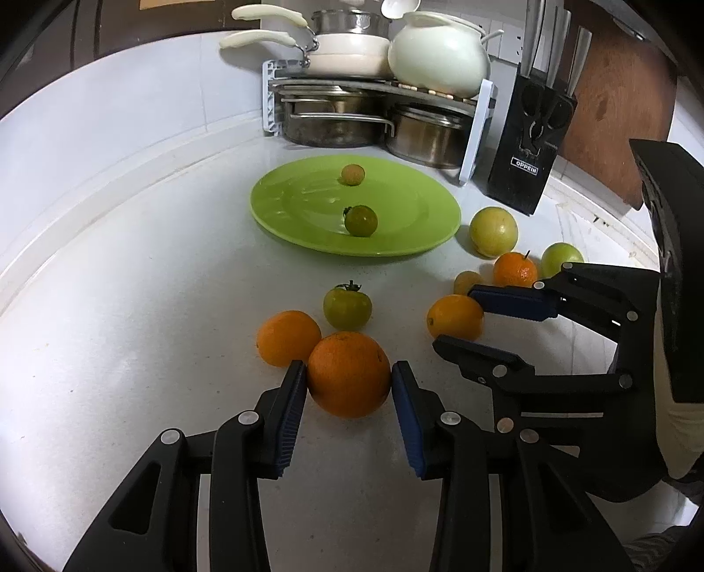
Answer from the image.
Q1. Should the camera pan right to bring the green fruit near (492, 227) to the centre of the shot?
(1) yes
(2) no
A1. 1

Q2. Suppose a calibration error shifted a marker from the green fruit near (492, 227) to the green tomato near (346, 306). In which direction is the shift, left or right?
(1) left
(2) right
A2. 1

